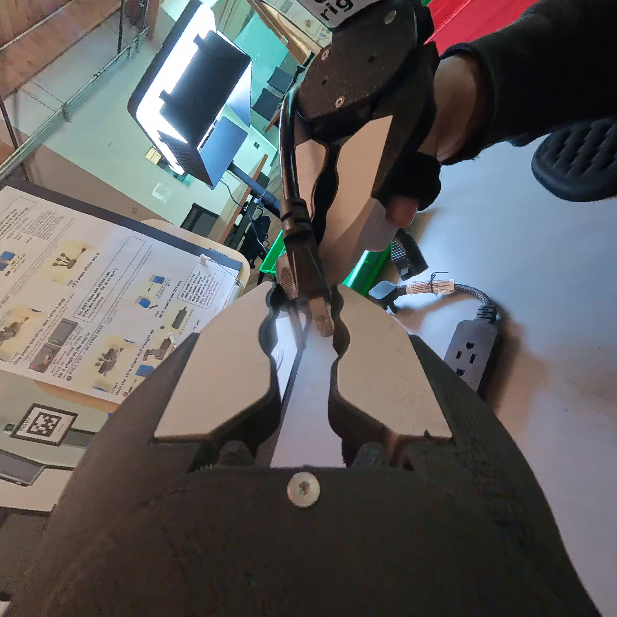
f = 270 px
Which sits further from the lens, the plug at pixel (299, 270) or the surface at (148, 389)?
My answer is the plug at pixel (299, 270).

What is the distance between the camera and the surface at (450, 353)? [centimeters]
Its depth is about 28.0 centimeters.

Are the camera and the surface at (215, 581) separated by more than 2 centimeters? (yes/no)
yes

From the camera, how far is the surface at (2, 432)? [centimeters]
Close to 254.3 centimeters.

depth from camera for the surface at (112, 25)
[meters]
Close to 4.154 meters.

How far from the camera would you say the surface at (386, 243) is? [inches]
It's about 6.6 inches away.

